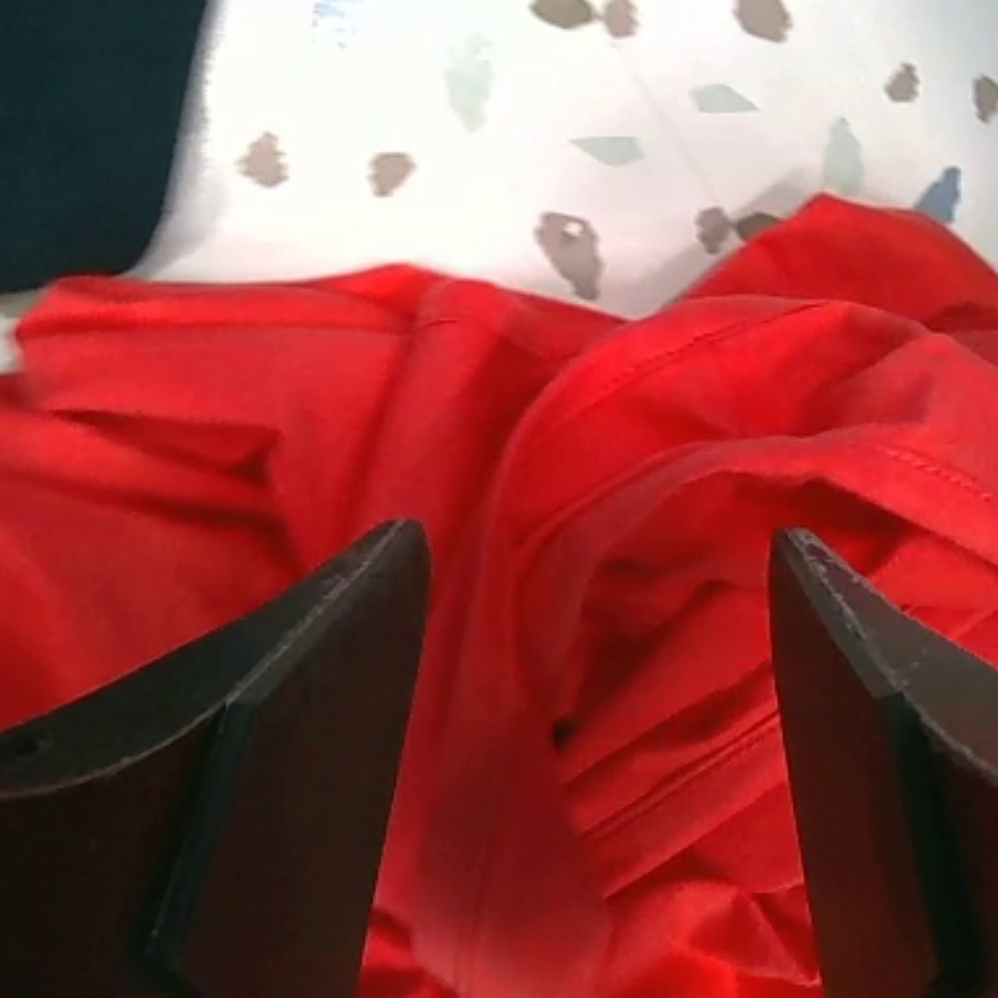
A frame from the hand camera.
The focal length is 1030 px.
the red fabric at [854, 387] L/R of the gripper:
right
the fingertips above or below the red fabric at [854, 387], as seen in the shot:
below
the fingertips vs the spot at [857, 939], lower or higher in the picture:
higher
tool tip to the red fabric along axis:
3cm
